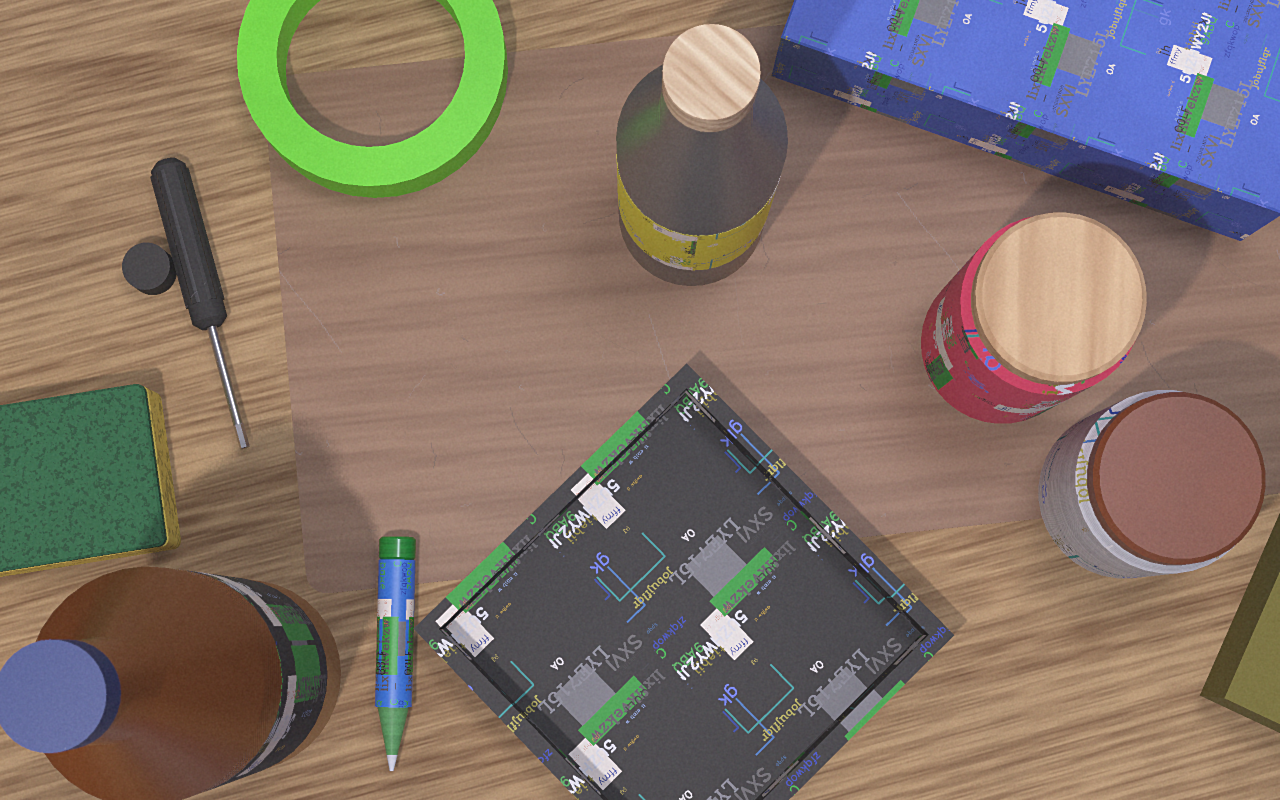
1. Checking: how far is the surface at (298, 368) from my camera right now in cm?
90.0 centimetres
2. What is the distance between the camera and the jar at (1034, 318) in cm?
76.7 centimetres
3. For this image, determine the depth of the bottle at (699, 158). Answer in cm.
72.8 centimetres
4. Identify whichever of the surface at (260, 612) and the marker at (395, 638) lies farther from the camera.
the marker at (395, 638)
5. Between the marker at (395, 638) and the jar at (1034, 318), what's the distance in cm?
28.5 centimetres
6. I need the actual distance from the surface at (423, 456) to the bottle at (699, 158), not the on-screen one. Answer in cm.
22.5 centimetres
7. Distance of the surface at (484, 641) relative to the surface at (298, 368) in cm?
13.5 centimetres
